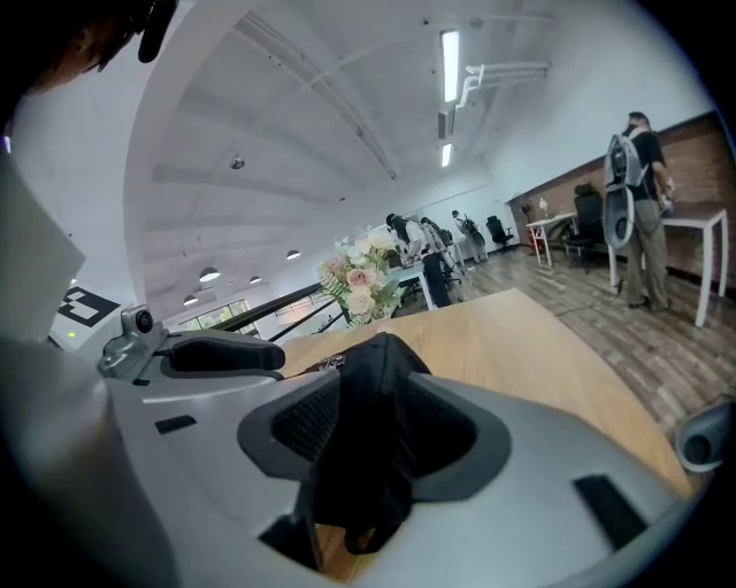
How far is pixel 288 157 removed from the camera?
2.781 metres

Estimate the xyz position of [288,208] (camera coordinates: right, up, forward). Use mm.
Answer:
(-2421, 2359, 4578)

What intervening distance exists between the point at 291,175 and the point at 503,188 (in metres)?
5.441

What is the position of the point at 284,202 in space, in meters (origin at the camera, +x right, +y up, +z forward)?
(-2.371, 2.376, 4.241)

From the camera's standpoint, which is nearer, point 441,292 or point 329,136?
point 441,292

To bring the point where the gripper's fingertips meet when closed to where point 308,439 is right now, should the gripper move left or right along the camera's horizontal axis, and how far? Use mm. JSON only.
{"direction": "left", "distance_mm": 22}

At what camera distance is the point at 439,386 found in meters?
0.076

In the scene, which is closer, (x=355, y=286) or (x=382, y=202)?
(x=355, y=286)

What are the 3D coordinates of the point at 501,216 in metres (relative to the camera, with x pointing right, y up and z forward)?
(3.924, 2.136, 4.207)

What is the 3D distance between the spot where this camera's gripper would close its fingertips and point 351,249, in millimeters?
211

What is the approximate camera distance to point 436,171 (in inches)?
180.15

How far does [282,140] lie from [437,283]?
345.4 cm

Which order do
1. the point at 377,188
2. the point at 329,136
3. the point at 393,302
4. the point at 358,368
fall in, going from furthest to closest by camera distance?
the point at 377,188
the point at 329,136
the point at 393,302
the point at 358,368

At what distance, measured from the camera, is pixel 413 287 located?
356.4 cm

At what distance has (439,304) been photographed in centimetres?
209.2

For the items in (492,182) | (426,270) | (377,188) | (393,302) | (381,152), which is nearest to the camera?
(393,302)

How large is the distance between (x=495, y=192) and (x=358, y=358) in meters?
6.146

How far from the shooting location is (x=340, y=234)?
19.885ft

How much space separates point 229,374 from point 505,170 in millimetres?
5438

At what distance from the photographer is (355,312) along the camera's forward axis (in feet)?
0.842

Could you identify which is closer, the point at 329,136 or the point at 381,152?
the point at 329,136

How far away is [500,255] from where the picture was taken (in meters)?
4.071

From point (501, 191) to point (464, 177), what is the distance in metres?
1.199

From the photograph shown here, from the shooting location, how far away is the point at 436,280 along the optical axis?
2.007 meters

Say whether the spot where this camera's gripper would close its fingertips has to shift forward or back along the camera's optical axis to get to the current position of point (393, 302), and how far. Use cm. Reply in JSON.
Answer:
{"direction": "forward", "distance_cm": 20.4}

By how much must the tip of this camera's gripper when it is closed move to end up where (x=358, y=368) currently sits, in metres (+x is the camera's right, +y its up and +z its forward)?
(-0.001, -0.003, 0.008)

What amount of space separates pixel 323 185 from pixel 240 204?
2239 mm
